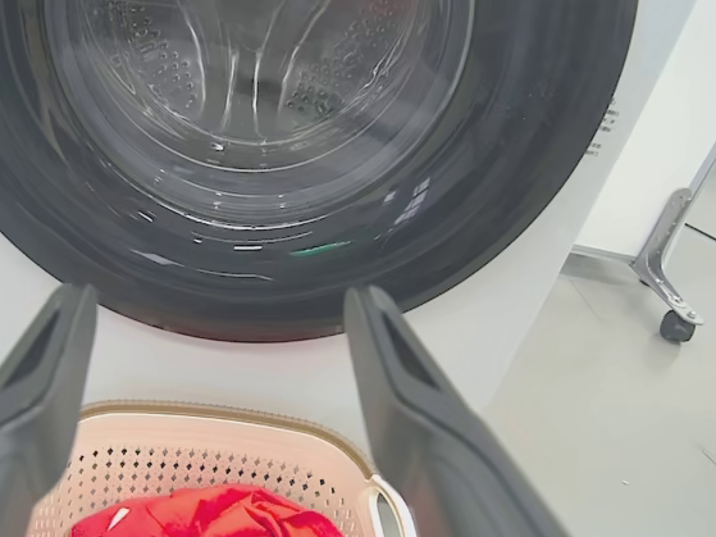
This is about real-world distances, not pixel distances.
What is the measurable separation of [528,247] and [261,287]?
0.19 m

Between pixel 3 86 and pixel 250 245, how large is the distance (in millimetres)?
194

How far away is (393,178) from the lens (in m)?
0.43

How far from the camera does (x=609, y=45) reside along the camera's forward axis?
367 mm

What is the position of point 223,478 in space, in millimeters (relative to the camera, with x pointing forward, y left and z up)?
(526, 111, -173)

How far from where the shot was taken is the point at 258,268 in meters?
0.44

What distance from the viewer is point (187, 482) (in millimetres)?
524

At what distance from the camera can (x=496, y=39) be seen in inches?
14.94

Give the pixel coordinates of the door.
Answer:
(261,45)

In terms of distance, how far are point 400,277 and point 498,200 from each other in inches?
3.21

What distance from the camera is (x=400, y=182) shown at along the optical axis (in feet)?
1.41

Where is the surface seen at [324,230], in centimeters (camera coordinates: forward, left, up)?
(44.1, 2.3, 2.7)

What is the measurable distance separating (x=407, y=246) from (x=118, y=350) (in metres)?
0.27

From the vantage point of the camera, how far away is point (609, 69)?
375 millimetres

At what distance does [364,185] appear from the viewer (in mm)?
434
